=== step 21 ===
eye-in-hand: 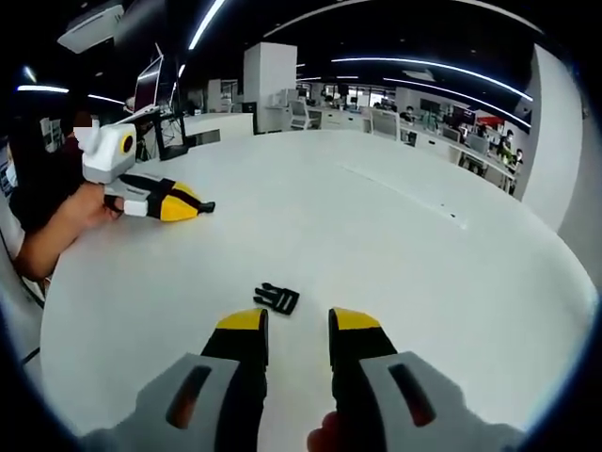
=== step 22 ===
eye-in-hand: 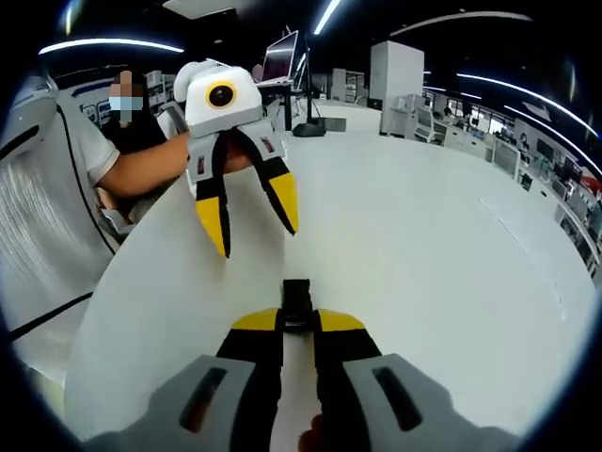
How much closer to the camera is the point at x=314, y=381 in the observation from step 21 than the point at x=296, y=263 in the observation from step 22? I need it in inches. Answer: 3.0 inches
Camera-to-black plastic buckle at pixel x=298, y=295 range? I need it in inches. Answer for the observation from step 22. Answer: approximately 5.5 inches
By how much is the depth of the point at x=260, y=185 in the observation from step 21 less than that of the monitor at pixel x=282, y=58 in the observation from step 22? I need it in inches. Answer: 11.8 inches
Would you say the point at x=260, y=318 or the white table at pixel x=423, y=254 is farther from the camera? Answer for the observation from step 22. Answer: the white table at pixel x=423, y=254
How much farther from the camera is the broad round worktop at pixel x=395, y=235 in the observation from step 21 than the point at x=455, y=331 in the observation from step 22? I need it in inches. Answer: 4.4 inches
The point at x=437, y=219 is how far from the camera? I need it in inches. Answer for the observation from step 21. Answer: approximately 10.0 inches
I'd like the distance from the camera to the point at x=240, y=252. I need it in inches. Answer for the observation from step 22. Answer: approximately 7.2 inches
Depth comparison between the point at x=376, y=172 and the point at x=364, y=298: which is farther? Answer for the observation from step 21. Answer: the point at x=376, y=172
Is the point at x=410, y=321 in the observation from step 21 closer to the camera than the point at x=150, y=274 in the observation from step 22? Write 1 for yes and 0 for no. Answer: 1
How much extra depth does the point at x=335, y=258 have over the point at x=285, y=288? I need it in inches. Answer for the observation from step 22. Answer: approximately 1.3 inches
